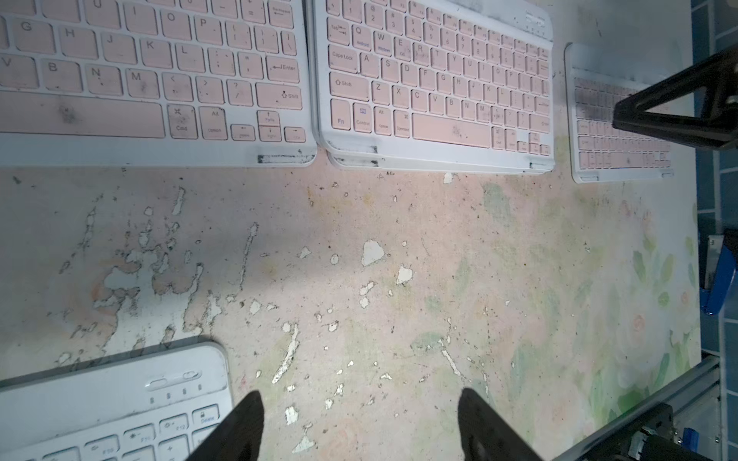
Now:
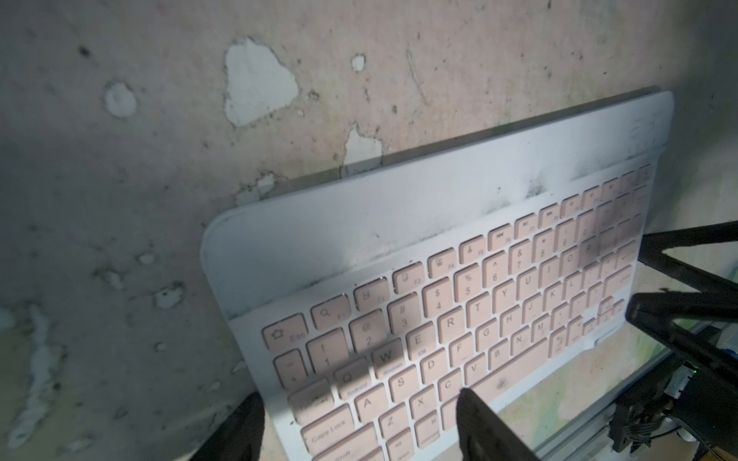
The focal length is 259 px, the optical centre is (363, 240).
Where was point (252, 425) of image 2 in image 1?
on the gripper
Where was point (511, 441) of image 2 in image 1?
on the gripper
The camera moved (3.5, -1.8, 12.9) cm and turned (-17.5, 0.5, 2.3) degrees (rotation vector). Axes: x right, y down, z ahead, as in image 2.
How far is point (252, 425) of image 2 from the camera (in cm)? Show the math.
In image 1: it moves with the camera, so can't triangulate
Estimated depth ≈ 8.0 cm
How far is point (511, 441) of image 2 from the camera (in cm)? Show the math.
In image 1: it moves with the camera, so can't triangulate
Estimated depth ≈ 6.7 cm
